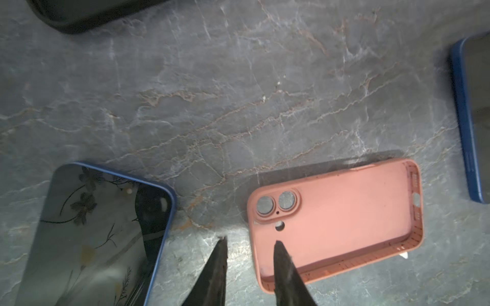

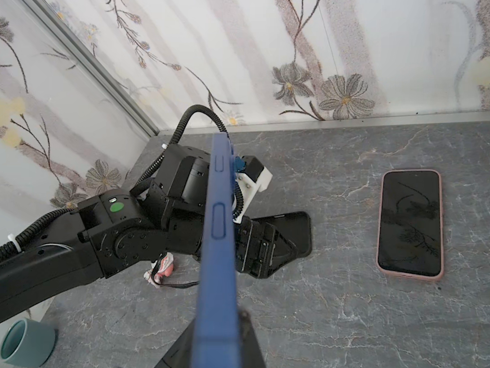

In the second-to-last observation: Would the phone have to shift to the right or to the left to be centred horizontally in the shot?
right
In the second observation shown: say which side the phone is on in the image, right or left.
right
